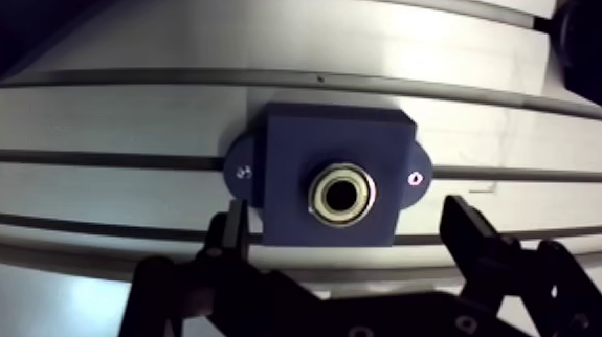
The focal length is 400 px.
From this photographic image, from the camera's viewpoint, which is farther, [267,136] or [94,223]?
[94,223]

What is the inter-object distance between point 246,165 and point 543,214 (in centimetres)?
22.0

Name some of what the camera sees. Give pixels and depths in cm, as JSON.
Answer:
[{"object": "dark blue housing", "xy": [291, 150], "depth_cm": 19.5}, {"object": "slotted table", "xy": [95, 108], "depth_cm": 20.2}, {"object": "metal bearing", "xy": [343, 194], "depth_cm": 20.1}]

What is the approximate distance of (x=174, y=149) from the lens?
0.711 feet

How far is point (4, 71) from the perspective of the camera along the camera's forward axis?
0.513ft

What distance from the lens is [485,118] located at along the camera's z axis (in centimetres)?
22.4

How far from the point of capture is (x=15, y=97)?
0.193m

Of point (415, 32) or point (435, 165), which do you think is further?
point (435, 165)

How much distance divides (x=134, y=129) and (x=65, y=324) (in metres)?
0.175

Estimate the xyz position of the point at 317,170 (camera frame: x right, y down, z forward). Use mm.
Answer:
(8, 1, 201)

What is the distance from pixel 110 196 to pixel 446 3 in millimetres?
227

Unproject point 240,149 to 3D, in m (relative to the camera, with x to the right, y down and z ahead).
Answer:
(-0.032, -0.010, 0.210)

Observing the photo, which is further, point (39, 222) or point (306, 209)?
point (39, 222)

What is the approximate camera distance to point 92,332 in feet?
0.847

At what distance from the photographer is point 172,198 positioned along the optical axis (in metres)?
0.230

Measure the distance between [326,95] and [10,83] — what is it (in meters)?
0.190

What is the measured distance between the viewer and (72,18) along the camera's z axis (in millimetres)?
153

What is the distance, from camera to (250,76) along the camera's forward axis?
0.210 metres
